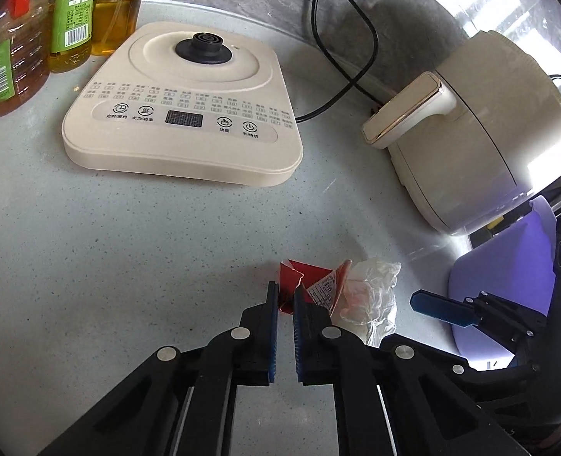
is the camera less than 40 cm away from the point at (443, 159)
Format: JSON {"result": true}
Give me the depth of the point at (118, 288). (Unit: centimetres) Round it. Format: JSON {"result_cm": 10}
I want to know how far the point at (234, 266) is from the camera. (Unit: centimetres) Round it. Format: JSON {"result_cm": 14}
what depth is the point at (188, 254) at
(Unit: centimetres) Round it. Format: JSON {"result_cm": 13}
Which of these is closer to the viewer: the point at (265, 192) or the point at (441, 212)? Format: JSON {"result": "point at (265, 192)"}
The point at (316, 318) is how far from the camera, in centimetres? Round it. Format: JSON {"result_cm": 9}
